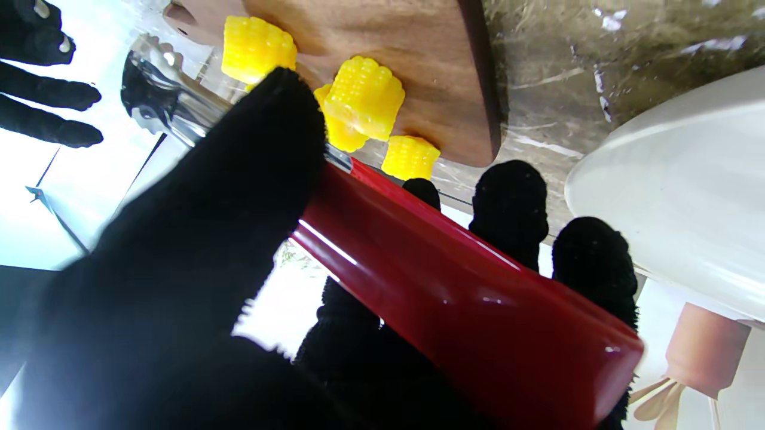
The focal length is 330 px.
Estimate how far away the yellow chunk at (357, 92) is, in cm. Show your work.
Actual size ≈ 4.4 cm
Endpoints: (333, 82), (398, 109)
Size in pixels = √((398 − 333)² + (109 − 82)²) = 70 px
Distance = focal length × actual size ÷ size in pixels = 330 × 4.4 ÷ 70 = 20.7 cm
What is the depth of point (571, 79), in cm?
15.3
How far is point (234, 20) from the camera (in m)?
0.210
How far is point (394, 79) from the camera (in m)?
0.203
